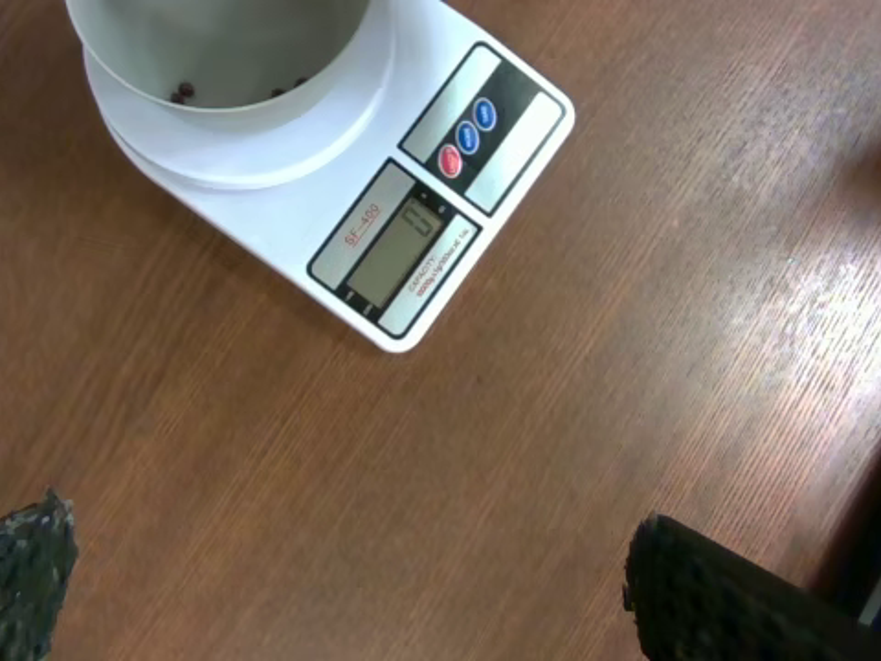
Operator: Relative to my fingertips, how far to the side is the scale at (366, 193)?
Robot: right 0.1 inches
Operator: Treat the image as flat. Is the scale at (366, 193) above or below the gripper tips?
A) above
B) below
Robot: A
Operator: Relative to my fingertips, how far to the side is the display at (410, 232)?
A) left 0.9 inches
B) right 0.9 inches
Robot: B
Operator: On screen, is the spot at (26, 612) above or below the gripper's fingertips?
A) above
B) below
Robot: B
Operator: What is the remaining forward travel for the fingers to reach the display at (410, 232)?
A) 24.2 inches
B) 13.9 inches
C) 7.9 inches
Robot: C
